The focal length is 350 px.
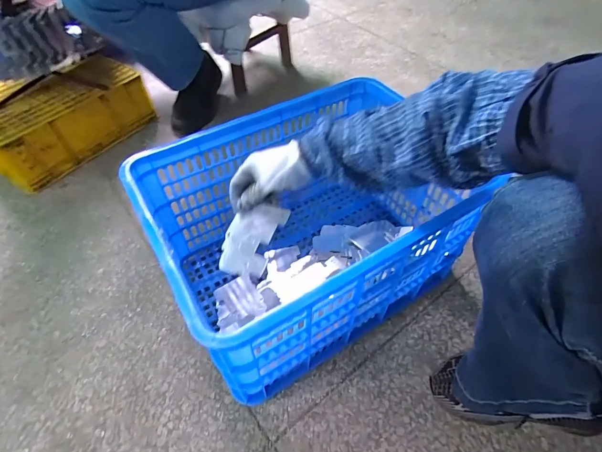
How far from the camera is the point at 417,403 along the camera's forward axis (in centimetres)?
54.5

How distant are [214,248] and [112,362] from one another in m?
0.27

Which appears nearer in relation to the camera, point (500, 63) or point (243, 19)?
point (243, 19)

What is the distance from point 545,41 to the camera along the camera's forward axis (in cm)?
132.1

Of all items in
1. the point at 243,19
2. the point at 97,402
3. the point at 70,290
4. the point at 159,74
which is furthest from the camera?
the point at 243,19

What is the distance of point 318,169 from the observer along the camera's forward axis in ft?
1.52

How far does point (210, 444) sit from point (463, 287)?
1.681 feet

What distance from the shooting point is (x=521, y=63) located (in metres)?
1.27

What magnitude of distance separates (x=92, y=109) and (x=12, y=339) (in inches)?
21.17

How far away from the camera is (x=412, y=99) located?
1.378 ft

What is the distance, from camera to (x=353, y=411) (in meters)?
0.54

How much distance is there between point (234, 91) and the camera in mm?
1137

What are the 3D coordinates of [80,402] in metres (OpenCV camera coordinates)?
(-0.347, 0.276, 0.551)

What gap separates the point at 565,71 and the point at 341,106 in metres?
0.44

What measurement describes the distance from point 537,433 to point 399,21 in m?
1.53

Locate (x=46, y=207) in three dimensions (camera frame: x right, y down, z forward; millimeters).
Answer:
(-594, -44, 818)

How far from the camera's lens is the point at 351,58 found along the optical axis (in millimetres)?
1344

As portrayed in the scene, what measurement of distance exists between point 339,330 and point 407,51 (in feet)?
3.96

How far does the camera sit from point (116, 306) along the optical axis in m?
0.66

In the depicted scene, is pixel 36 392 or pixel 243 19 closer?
pixel 36 392

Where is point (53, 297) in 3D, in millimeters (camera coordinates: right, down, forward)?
(-472, 136, 669)

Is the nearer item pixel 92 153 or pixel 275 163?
pixel 275 163

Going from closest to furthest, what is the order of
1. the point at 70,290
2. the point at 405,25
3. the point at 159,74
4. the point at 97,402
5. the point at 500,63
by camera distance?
the point at 97,402 → the point at 70,290 → the point at 159,74 → the point at 500,63 → the point at 405,25
